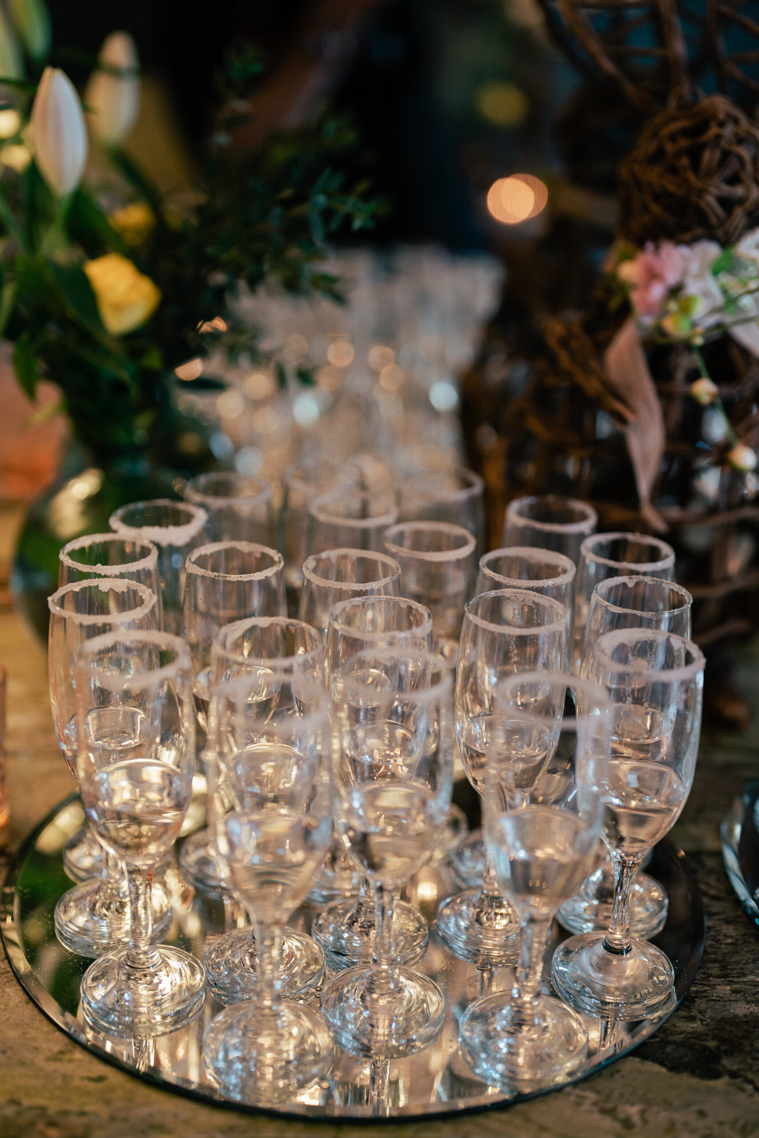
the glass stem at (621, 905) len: 4.7 cm
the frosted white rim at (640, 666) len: 5.0 cm
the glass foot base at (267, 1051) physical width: 5.7 cm
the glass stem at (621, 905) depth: 76.4 cm
